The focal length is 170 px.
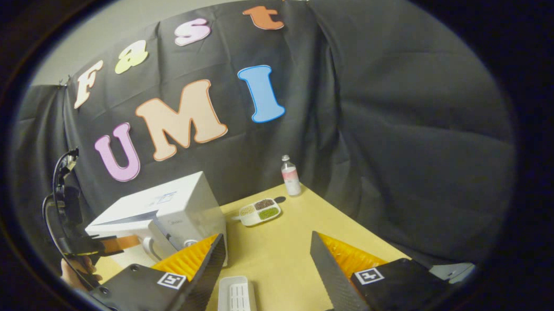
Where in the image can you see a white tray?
[237,299]

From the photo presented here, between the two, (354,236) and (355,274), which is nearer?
(355,274)

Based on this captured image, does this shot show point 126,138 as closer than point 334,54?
Yes

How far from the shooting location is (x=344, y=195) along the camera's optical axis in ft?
3.02

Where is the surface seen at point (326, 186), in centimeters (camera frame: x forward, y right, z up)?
(93.4, 28.5, -19.6)

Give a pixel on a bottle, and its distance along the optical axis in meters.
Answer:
(290,175), 0.666 meters

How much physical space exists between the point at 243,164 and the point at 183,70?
0.59 m

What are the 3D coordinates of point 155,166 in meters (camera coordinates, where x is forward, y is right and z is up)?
(0.638, -0.561, -0.046)

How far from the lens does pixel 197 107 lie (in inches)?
25.51

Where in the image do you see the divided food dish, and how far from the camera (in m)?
(258, 212), 0.621 m

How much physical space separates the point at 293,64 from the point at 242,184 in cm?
72.9

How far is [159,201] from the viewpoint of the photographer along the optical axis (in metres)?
0.35

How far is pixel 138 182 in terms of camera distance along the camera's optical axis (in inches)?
24.50

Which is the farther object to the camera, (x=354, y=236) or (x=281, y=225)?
(x=281, y=225)

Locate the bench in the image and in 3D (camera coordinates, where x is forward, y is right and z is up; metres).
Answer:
[290, 246], at (0.411, 0.044, -0.288)

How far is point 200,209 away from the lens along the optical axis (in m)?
0.39

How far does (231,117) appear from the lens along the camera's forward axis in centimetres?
70.6

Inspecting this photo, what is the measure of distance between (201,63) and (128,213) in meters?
0.74

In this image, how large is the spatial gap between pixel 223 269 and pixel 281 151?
2.024 ft

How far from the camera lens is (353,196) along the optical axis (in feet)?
3.00

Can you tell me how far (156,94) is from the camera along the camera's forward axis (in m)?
0.58
